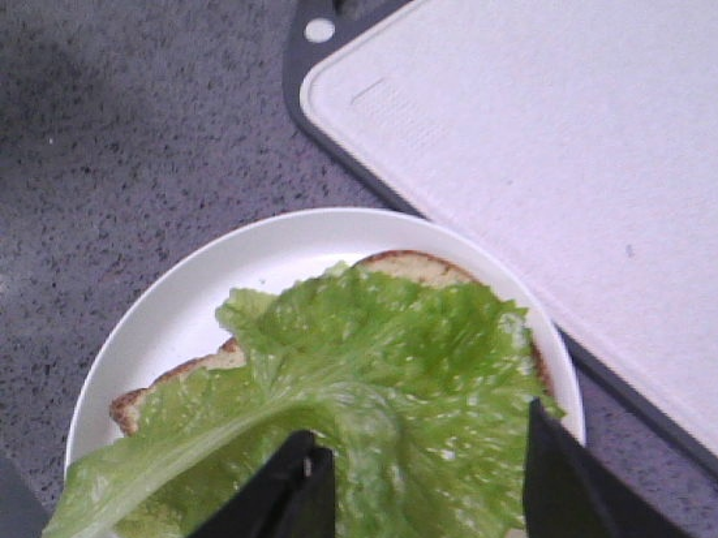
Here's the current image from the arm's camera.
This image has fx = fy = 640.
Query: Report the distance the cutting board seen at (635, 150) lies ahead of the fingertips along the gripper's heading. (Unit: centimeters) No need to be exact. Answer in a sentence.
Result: The fingertips would draw level with the cutting board seen at (635, 150) after a forward move of 22 cm.
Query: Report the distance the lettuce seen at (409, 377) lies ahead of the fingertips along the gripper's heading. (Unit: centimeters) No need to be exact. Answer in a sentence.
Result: The fingertips would draw level with the lettuce seen at (409, 377) after a forward move of 10 cm.
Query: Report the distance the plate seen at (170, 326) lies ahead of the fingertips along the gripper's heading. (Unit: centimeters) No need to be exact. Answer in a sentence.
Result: The fingertips would draw level with the plate seen at (170, 326) after a forward move of 14 cm.
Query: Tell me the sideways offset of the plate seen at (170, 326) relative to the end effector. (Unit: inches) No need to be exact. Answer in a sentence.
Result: Measured left/right from the fingertips, the plate seen at (170, 326) sits 4 in left.
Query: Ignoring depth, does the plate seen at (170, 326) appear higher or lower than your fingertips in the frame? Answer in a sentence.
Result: In the frame, the plate seen at (170, 326) appears higher than the fingertips.
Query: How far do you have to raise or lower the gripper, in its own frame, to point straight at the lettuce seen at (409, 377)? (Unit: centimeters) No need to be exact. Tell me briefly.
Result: The gripper should go 3 cm down.
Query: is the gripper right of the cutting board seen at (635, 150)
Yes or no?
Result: no
